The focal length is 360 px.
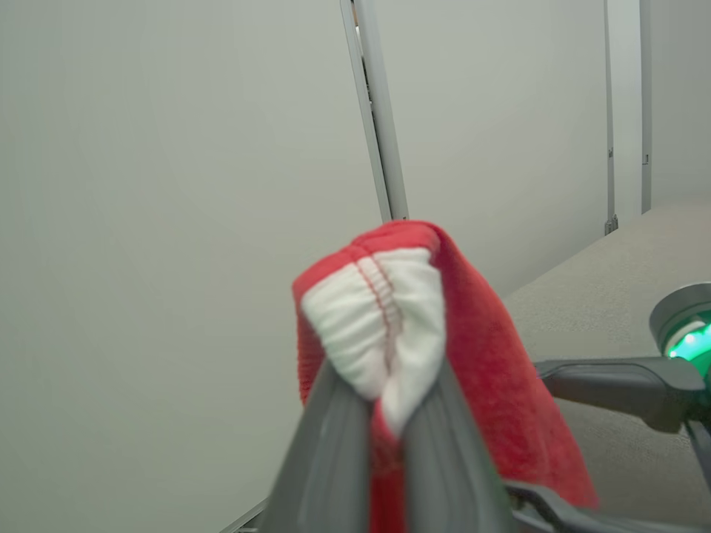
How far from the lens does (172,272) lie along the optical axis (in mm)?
575

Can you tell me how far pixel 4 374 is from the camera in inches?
19.21

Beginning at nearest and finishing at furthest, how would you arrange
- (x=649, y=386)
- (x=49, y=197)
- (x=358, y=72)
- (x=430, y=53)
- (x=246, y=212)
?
(x=649, y=386) < (x=49, y=197) < (x=246, y=212) < (x=358, y=72) < (x=430, y=53)

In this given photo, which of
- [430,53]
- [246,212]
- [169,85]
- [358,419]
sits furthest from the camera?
[430,53]

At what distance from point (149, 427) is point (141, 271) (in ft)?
0.806

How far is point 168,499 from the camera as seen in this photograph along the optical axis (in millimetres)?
623

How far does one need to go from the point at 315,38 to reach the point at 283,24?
0.059 m

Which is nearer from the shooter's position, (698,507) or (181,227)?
(698,507)

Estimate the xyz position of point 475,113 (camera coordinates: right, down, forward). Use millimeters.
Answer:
(299, -384, 867)

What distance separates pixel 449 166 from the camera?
85.2 centimetres

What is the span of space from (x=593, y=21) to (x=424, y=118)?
880 millimetres

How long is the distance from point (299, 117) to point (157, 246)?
0.312 meters

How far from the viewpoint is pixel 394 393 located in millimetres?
65

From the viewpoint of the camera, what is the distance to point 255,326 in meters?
0.660

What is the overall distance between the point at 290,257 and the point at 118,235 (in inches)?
10.17

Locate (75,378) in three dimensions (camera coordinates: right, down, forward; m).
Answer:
(-0.384, 0.154, 0.531)

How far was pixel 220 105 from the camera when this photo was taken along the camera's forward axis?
0.571 metres

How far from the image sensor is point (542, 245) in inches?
44.75

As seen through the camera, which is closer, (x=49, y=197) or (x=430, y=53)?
(x=49, y=197)

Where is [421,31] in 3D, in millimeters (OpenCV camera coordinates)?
(141, -505, 742)

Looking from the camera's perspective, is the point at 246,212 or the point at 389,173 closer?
the point at 246,212

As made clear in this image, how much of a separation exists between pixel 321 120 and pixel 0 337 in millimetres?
553

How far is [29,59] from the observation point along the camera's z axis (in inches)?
17.68
